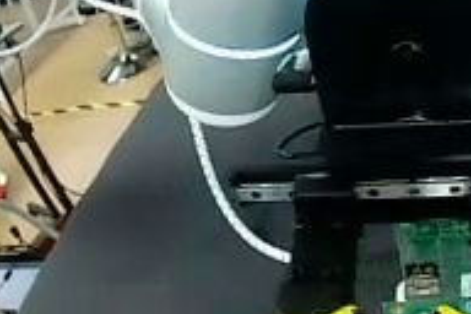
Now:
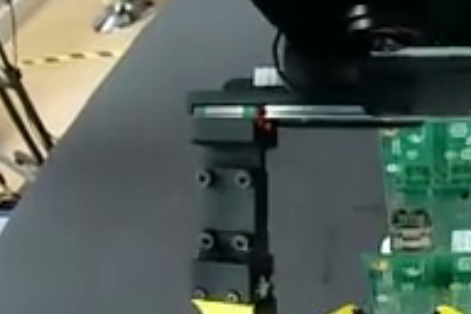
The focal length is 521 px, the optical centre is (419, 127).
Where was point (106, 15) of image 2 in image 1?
[112, 66]
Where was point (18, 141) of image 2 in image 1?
[31, 192]
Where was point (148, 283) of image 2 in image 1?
out of view
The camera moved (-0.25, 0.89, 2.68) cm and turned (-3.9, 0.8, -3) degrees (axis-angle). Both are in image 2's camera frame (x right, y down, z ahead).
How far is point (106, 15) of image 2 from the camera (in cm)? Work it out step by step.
Match in image 1: (112, 66)
Lens distortion: too large to triangulate
Estimated depth ≈ 232.0 cm
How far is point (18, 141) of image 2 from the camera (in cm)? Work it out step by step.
Match in image 1: (31, 192)
Lens distortion: too large to triangulate
Estimated depth ≈ 163.9 cm
